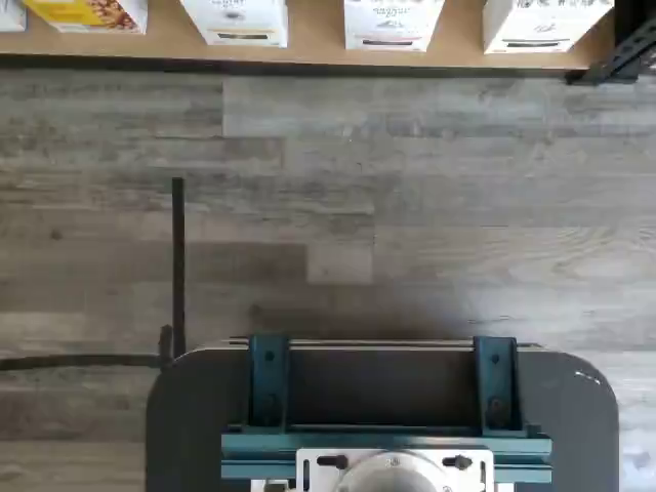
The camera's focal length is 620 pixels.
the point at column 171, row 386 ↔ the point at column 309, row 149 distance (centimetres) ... 47.5
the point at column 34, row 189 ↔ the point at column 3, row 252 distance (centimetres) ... 11.4
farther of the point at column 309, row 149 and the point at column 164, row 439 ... point at column 309, row 149
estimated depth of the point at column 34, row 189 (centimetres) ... 100.3
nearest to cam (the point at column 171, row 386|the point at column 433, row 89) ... point at column 171, row 386
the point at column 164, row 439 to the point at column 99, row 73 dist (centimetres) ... 63.1
